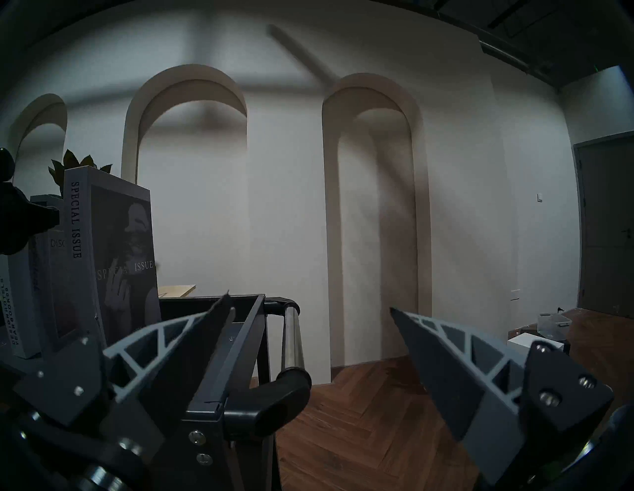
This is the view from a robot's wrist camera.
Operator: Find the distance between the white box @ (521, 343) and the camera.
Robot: About 121 centimetres.
